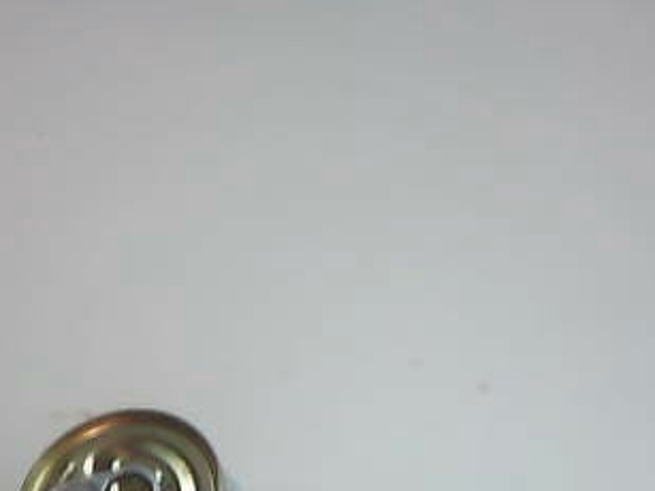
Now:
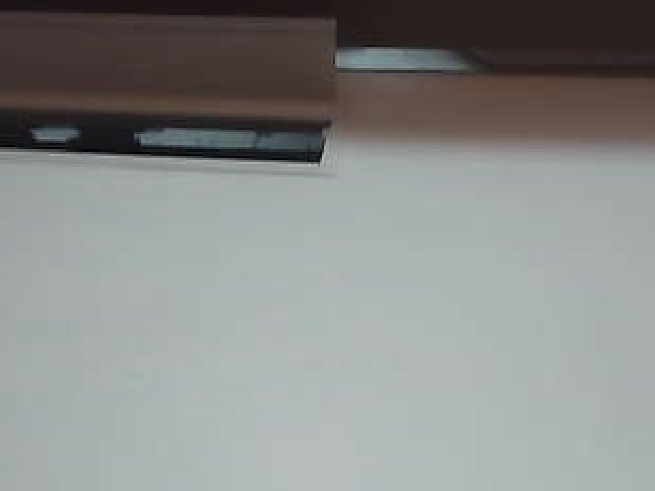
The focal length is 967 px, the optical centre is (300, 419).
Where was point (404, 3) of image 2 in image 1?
out of view
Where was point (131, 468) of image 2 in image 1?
out of view
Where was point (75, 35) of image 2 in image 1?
out of view
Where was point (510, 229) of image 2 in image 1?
out of view
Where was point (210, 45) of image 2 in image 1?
out of view
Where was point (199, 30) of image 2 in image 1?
out of view
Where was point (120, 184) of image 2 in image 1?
out of view
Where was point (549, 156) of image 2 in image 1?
out of view
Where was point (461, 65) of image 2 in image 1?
out of view
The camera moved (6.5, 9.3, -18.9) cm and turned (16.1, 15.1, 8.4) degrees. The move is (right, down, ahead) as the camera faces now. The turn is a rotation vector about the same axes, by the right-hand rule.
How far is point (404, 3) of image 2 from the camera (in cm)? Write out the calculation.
Same point in image 1: out of view, so can't triangulate
Estimated depth ~ 67.2 cm
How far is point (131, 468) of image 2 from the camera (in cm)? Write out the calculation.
Same point in image 1: out of view, so can't triangulate
Estimated depth ~ 43.3 cm
